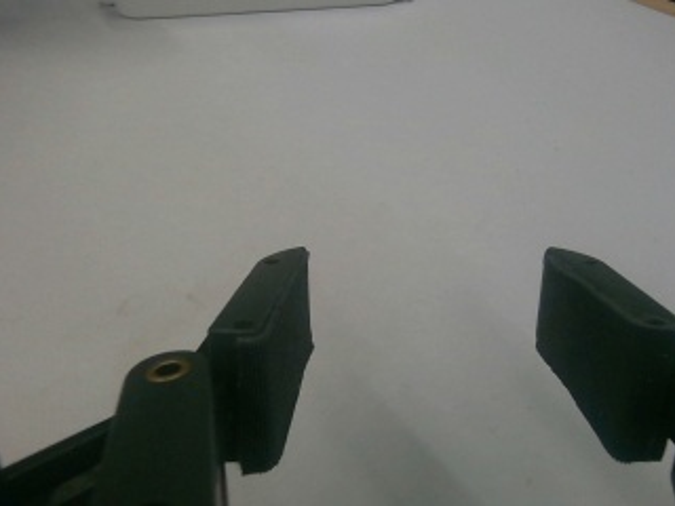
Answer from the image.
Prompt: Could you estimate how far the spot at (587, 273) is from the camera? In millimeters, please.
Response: 84

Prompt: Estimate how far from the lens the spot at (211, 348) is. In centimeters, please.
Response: 6.9

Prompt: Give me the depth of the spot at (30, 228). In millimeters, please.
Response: 195

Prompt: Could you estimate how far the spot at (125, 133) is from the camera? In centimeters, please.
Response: 23.9

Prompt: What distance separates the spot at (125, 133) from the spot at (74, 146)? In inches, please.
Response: 0.9

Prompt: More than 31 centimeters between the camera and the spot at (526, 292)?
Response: No.

